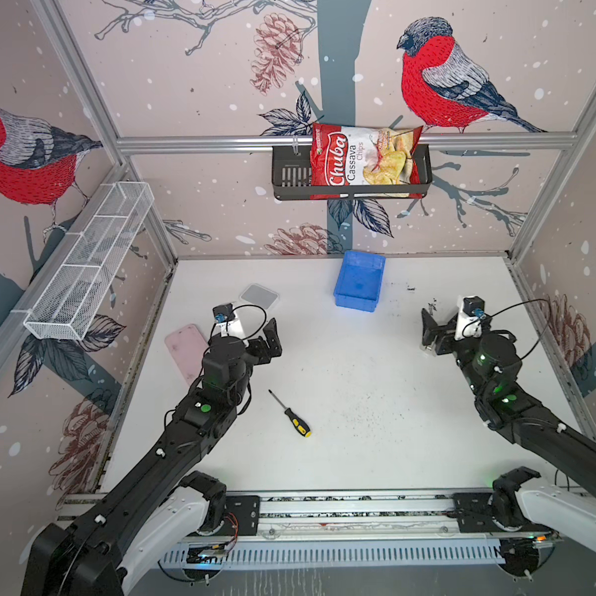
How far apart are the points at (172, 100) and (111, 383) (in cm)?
73.8
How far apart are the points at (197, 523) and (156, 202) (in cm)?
87.3
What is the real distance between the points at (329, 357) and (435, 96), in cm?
72.1
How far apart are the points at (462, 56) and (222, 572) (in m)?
1.196
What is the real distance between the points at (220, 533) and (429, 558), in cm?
41.7
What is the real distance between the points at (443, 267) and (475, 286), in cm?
13.0
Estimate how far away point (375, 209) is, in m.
1.152
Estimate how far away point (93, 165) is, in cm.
88.1
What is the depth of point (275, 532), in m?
0.736
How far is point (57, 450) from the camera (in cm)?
76.1
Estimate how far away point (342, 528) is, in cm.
73.6
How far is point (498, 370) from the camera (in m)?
0.603
